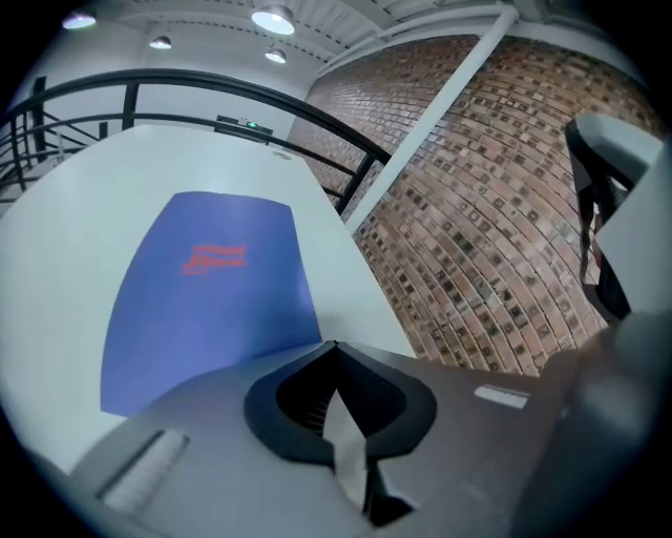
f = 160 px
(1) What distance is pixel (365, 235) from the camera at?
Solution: approximately 114.1 cm
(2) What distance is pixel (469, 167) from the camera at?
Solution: approximately 56.3 cm
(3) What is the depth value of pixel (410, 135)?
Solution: approximately 65.7 cm
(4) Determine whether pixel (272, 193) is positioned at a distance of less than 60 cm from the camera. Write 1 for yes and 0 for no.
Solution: 1
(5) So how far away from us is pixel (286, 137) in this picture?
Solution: approximately 443.4 cm
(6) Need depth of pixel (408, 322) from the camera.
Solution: approximately 80.7 cm
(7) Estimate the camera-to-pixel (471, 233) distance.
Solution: approximately 57.9 cm
